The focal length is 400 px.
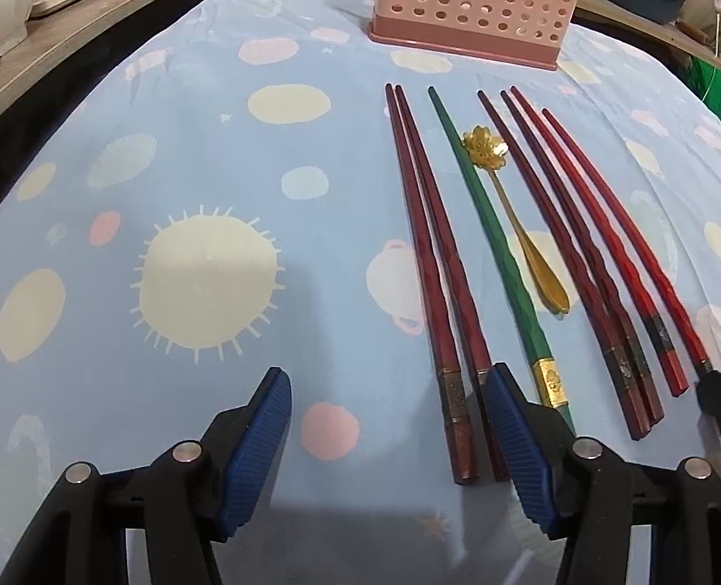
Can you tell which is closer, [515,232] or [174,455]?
[174,455]

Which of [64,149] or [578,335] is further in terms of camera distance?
[64,149]

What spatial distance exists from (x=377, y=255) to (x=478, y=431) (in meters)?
0.081

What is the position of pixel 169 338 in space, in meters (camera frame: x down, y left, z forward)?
(0.018, 0.072, 0.138)

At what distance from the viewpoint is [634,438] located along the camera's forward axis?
121mm

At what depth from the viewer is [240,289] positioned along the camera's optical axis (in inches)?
5.98

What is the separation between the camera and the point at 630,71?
34.7cm

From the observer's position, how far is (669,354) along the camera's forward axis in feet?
0.456

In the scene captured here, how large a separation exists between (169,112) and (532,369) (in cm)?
25.2

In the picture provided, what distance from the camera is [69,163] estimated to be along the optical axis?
0.635 ft

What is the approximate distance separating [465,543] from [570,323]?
0.320ft

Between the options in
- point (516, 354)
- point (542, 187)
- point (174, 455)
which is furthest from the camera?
point (542, 187)

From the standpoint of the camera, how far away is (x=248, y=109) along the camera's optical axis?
222mm

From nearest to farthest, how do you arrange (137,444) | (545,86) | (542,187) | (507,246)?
(137,444) < (507,246) < (542,187) < (545,86)

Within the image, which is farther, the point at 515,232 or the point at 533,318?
the point at 515,232

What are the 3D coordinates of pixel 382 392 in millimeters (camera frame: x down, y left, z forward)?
(34, -7, 133)

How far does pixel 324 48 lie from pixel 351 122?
0.114 m

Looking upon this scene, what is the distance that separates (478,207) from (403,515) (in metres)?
0.140

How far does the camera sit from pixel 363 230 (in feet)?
0.564

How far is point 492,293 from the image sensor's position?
0.157m

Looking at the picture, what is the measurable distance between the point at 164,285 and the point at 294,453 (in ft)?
0.279

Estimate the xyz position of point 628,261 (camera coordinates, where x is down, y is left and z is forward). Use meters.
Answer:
(-0.013, -0.134, 0.168)

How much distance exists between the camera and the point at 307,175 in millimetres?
190
